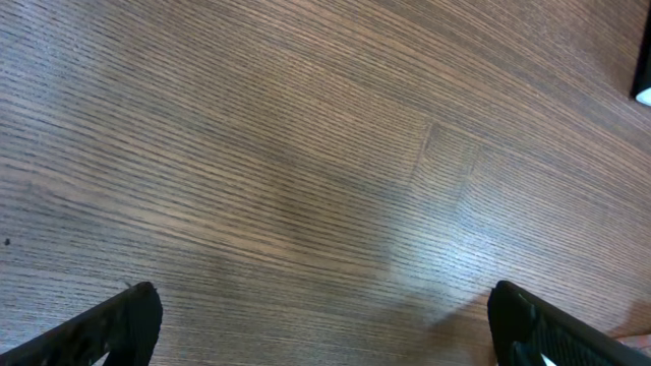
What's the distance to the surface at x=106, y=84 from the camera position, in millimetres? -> 134 mm
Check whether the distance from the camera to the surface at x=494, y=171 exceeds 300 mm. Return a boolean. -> False
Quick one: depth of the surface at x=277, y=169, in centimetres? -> 16.0 cm
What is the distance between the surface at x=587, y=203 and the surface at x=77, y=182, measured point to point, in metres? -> 0.308 m
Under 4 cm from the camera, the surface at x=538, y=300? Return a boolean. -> False
